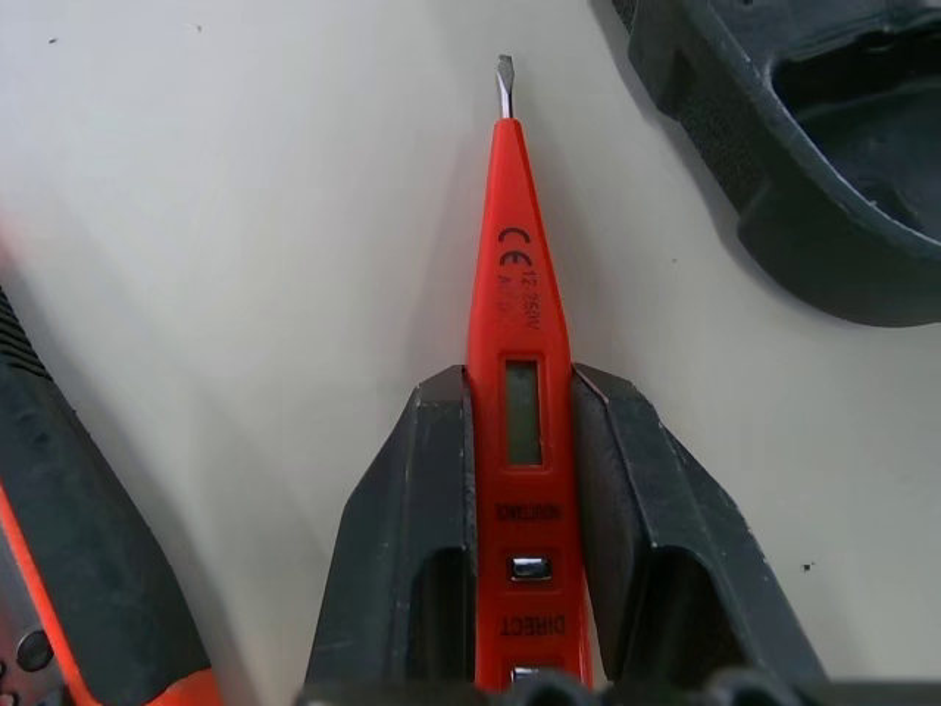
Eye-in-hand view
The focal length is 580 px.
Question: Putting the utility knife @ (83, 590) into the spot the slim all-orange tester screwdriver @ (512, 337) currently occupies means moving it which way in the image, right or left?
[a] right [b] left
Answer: [a]

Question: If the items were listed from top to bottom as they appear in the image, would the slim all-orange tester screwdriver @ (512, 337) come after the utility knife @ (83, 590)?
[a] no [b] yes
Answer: [a]

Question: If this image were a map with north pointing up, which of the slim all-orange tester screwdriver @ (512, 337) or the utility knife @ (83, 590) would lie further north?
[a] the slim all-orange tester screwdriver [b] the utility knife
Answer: [a]

